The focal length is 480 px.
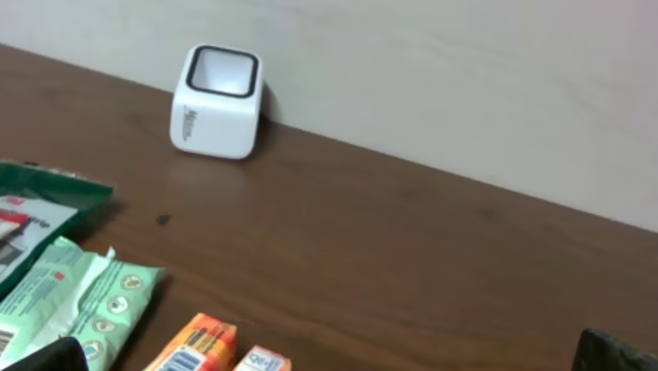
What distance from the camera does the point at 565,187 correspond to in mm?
594

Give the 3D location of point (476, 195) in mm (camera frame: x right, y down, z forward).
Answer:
(176, 12, 575)

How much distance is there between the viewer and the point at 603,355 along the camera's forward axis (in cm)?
8.3

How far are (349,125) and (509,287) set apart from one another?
28.7 centimetres

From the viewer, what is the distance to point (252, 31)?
1.942 ft

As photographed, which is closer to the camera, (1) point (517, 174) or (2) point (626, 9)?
(2) point (626, 9)

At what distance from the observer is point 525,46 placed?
1.759ft

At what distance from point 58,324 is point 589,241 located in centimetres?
51.9

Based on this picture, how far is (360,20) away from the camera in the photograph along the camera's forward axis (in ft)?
1.838

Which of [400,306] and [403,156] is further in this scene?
[403,156]

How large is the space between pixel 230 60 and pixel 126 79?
195 mm

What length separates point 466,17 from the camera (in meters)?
0.536

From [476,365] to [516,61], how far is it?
35.4cm

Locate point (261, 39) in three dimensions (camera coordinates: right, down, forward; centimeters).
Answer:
(-8.2, -17.8, 59.3)

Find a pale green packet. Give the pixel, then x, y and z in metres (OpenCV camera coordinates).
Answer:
[39, 325], at (-0.156, 0.075, 0.252)

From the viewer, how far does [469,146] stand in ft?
1.960

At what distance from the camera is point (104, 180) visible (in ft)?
1.426

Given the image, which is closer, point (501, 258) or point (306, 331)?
point (306, 331)

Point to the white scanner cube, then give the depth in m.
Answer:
(217, 101), 0.491 m
